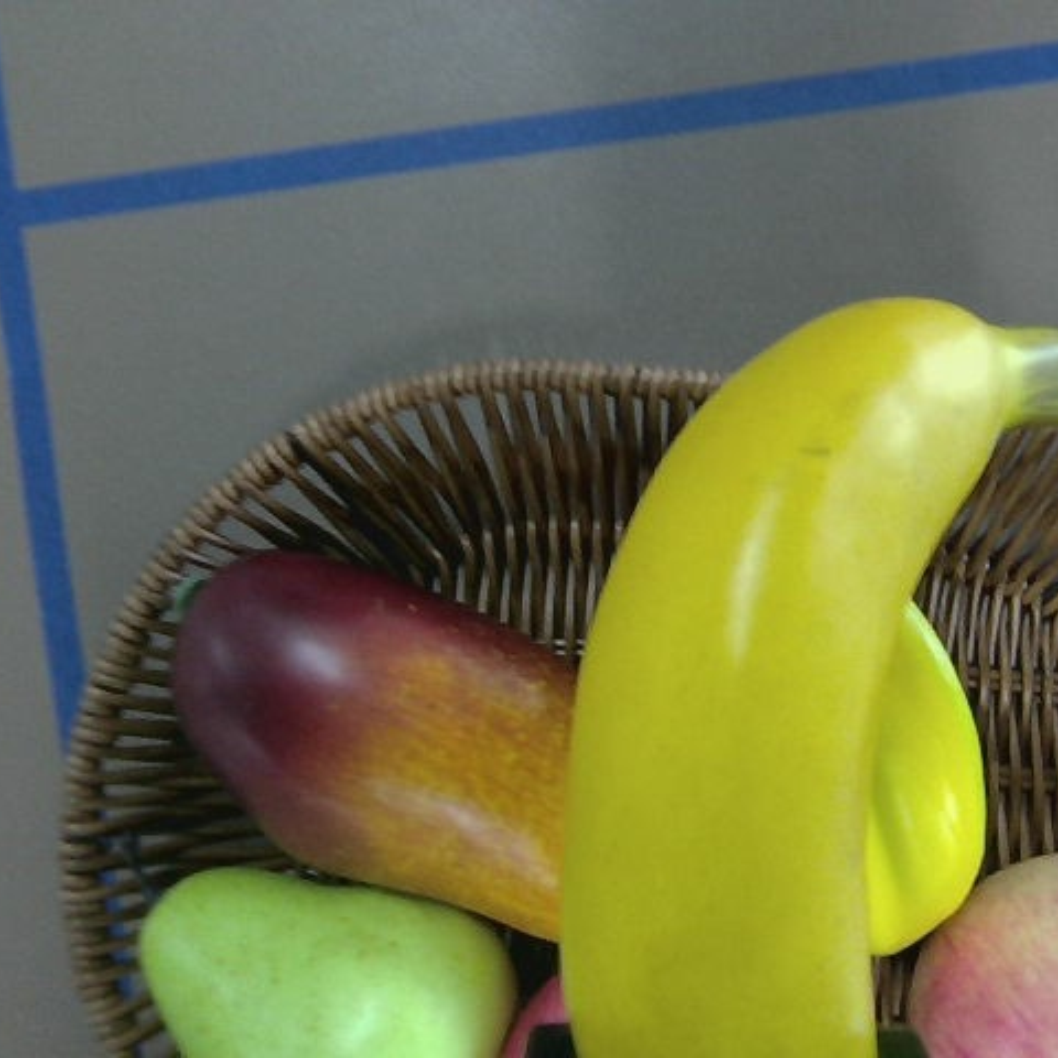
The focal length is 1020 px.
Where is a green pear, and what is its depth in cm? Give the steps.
Position in the image: (270, 964)
Opposite edges: (142, 962), (510, 962)
Apparent size = 510 - 142 = 368 px
Actual size: about 8.1 cm
Depth = focal length * actual size / apparent size = 1020 * 8.1 / 368 = 22.5 cm
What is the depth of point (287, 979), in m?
0.21
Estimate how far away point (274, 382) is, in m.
0.28
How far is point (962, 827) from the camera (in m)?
0.20
